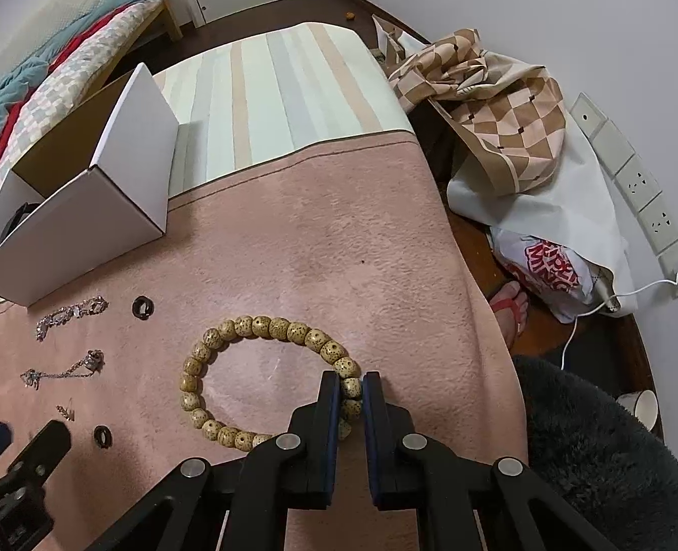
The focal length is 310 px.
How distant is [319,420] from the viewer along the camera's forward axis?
0.276ft

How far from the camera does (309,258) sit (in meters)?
0.153

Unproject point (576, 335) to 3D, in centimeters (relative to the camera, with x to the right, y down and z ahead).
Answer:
(47.1, 10.9, 47.7)

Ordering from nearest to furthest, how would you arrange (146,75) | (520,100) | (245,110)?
(146,75), (245,110), (520,100)

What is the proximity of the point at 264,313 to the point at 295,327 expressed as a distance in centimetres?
1.9

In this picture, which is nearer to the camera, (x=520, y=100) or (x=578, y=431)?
(x=578, y=431)

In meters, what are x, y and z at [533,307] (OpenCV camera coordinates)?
(0.396, 0.058, 0.543)

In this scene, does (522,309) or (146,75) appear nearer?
(146,75)

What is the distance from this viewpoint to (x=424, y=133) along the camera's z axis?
589mm

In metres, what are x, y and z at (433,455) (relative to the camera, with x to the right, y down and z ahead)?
(0.023, 0.043, 0.063)

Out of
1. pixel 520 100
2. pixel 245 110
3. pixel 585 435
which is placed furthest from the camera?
pixel 520 100

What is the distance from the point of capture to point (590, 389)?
5.95 inches

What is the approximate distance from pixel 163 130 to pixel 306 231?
14.3 centimetres

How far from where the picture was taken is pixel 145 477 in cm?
11.4

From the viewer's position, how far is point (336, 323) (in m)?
0.139

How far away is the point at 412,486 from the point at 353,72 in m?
0.266

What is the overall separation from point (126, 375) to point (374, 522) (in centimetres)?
14.9

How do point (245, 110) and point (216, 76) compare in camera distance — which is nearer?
point (245, 110)

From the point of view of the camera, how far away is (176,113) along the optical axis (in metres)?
0.225

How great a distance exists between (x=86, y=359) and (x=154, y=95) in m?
0.185

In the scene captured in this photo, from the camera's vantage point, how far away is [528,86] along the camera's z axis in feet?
1.477

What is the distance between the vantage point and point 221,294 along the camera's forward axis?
15.1 cm

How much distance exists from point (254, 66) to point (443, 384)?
297 millimetres
